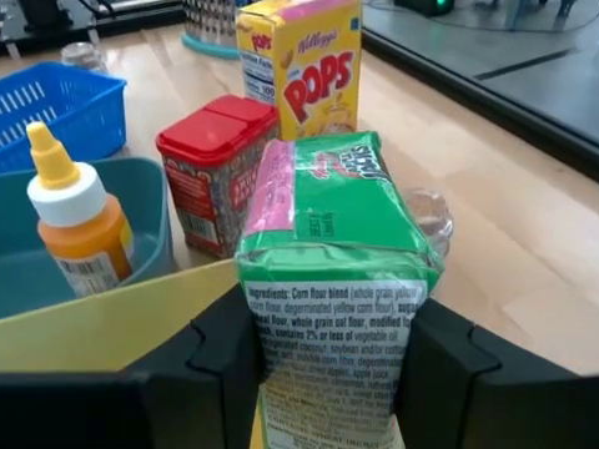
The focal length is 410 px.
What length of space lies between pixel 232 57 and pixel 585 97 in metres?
2.325

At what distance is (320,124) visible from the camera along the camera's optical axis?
0.290m

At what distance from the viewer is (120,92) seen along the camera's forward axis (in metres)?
0.327

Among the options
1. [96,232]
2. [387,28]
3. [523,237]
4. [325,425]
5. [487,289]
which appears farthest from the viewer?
[387,28]

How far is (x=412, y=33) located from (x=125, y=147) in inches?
121.67

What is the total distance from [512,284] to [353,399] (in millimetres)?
185

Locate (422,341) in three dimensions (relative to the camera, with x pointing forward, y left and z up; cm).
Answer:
(7.5, -2.2, -2.1)

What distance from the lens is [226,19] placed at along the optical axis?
1.594ft

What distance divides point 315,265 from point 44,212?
0.129 meters

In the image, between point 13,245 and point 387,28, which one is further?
point 387,28

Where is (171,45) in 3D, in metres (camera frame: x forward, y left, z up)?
(0.550, 0.177, 0.247)

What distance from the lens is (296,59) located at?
0.247 metres

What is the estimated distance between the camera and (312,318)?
0.278 ft

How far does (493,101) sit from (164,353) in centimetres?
39.0

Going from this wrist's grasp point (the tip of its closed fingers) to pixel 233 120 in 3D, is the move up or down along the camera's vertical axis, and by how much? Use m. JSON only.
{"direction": "up", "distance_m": 0.076}

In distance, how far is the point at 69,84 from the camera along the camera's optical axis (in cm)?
36.5

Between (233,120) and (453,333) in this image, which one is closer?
(453,333)

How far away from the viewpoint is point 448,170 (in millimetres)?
325

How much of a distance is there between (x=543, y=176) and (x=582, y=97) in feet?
7.644

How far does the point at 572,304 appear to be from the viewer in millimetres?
231

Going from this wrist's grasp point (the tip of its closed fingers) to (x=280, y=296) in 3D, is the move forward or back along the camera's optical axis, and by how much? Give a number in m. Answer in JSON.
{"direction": "back", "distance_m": 0.026}

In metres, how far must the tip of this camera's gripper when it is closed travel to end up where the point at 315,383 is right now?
0.025

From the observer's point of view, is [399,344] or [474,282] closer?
[399,344]

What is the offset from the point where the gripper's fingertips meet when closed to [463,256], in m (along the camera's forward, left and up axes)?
(0.149, -0.097, -0.002)

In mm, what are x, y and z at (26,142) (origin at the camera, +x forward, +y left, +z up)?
(268, 187, 56)

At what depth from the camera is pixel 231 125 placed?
22.2cm

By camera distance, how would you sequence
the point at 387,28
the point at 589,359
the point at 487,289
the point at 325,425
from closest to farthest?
the point at 325,425 < the point at 589,359 < the point at 487,289 < the point at 387,28
